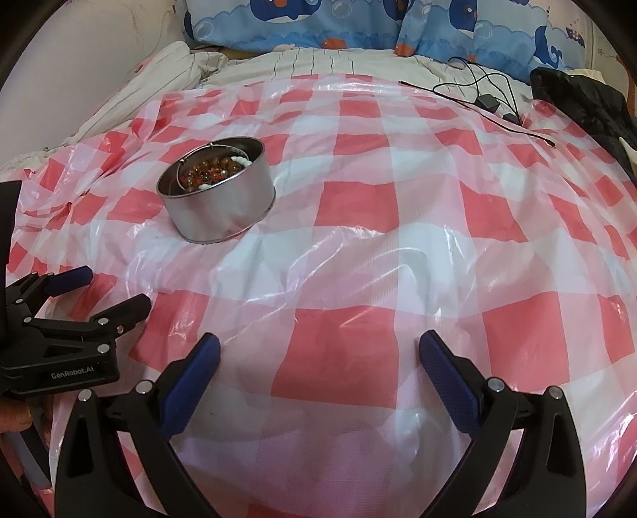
(1) Is the surface at (297,407) more than 6 cm from where the picture was taken?
Solution: yes
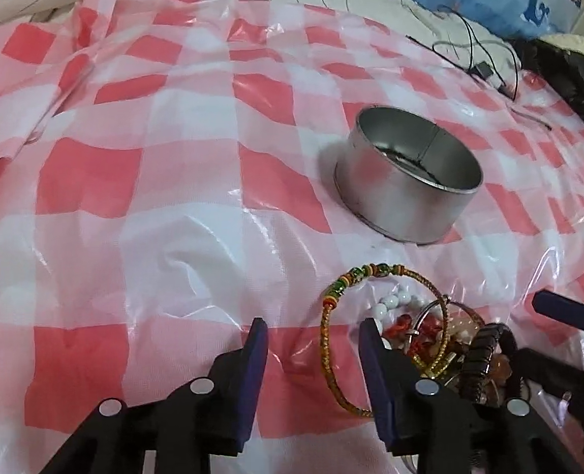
(2) Is the surface at (202,117) more than 12 cm from where the picture was taken?
Solution: yes
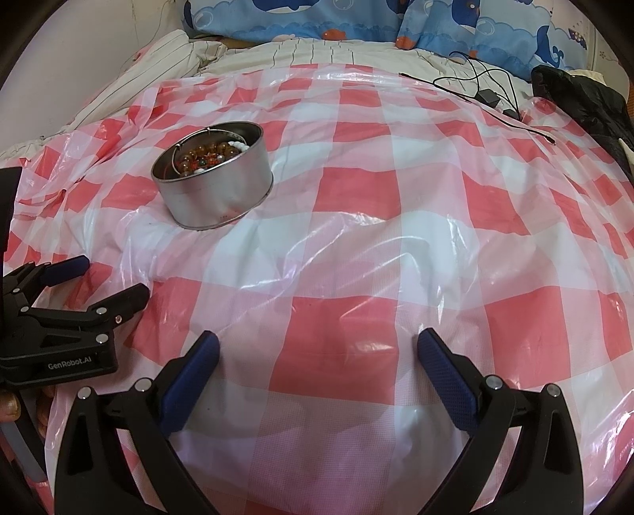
(3) Is the surface at (248,310) more than 9.5 cm from where the picture was taken?
Solution: yes
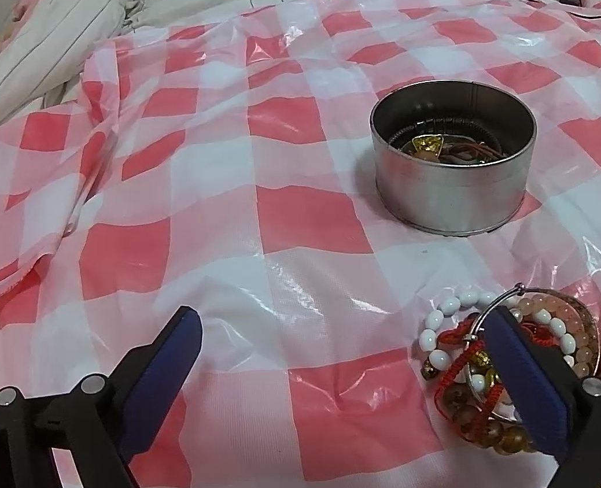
(4) Is the surface at (124,73) more than 21 cm from where the picture was taken?
Solution: yes
